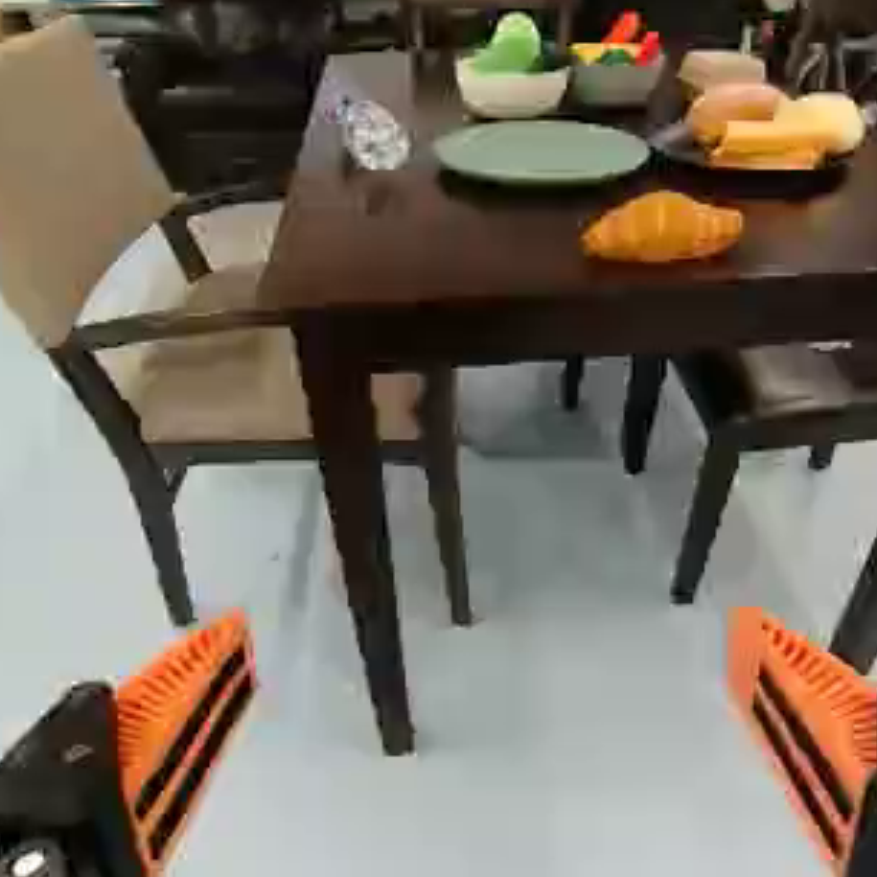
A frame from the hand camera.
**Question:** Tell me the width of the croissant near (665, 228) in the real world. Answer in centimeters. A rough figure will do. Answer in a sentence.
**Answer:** To fit around the croissant near (665, 228), the fingers should spread 6 cm.

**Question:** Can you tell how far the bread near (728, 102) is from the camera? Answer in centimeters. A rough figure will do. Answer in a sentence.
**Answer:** The bread near (728, 102) lies at roughly 86 cm from the camera.

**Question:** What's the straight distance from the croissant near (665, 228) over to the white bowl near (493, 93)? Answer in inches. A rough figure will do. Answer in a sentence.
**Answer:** distance from the croissant near (665, 228) to the white bowl near (493, 93) is roughly 20 in

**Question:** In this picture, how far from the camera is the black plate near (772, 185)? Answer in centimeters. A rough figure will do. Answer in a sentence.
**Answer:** The black plate near (772, 185) has a depth from the camera of 76 cm.

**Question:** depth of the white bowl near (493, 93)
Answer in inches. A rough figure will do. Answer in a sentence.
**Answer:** The distance from the camera to the white bowl near (493, 93) is 38 in.

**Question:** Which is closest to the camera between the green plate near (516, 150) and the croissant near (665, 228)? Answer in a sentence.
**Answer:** In the comparison between the green plate near (516, 150) and the croissant near (665, 228), the closer to the camera is the croissant.

